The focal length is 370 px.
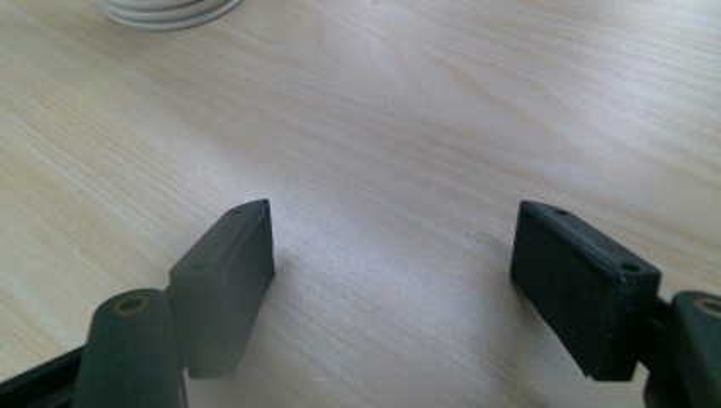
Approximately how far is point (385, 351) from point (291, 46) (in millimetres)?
125

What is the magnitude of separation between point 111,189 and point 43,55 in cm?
8.4

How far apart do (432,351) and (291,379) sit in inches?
1.43

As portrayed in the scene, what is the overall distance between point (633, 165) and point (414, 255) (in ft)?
0.27

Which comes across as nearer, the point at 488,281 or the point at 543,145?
the point at 488,281

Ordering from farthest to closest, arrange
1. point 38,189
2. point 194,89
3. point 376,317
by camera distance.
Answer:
point 194,89 → point 38,189 → point 376,317

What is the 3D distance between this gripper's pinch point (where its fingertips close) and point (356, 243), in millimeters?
12

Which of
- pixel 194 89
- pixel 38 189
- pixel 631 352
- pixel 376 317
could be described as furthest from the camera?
pixel 194 89

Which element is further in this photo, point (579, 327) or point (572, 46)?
point (572, 46)

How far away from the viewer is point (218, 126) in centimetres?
13.3

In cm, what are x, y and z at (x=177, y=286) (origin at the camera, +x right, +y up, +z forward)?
(-3.1, -1.4, 6.3)

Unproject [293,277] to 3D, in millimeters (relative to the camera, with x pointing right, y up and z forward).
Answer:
(-19, -21, 105)

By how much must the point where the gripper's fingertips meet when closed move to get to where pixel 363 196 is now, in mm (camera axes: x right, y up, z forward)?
(-8, 9, 6)

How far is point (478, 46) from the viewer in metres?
0.15

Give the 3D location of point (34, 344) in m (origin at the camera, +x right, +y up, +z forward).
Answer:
(-0.085, -0.037, 0.097)

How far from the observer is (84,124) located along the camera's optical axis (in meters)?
0.14

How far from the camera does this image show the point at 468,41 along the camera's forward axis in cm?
15.5

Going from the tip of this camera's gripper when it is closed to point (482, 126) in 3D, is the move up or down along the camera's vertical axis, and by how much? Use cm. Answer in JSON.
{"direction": "up", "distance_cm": 3.4}

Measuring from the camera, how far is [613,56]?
15.0cm

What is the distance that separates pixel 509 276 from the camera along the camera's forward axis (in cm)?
10.4

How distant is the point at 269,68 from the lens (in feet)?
0.49

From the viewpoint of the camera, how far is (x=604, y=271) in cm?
6.1

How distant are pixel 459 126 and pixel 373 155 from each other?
0.03 m

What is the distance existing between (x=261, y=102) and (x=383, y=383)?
0.343 feet

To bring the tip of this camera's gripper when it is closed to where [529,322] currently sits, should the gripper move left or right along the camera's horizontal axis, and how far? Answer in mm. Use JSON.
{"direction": "right", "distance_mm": 36}

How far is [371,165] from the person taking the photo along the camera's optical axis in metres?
0.12

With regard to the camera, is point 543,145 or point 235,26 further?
point 235,26
